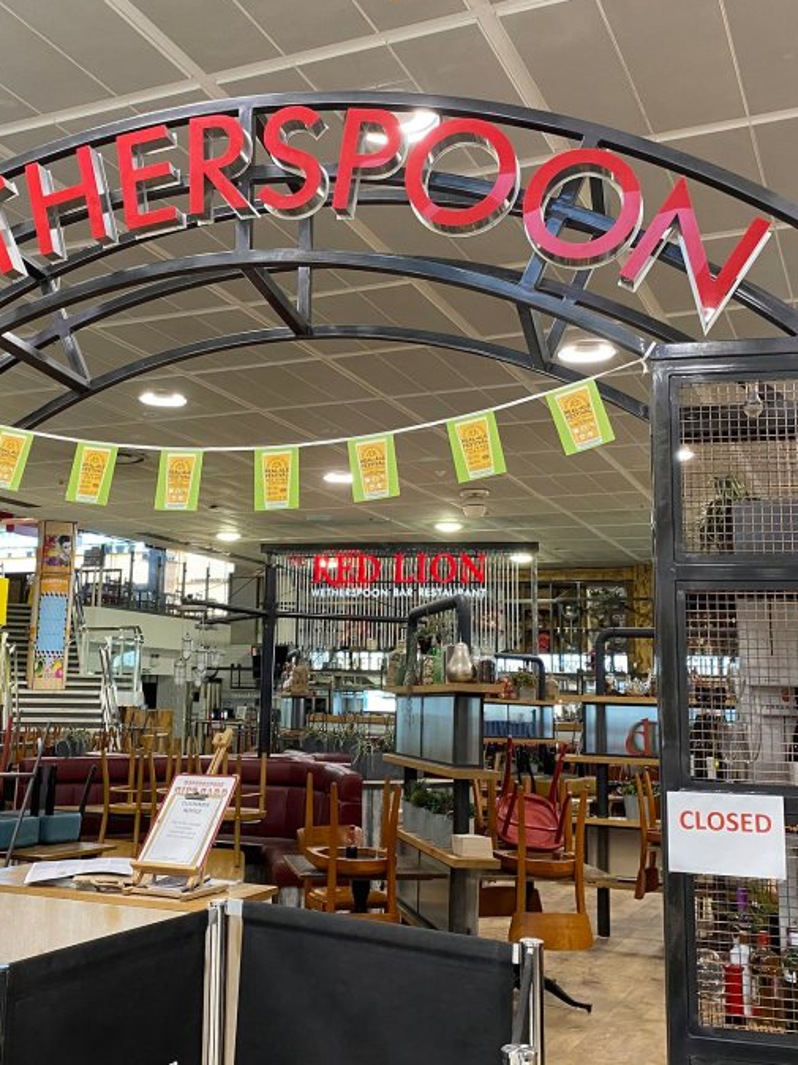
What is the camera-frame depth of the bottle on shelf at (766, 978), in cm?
270.3
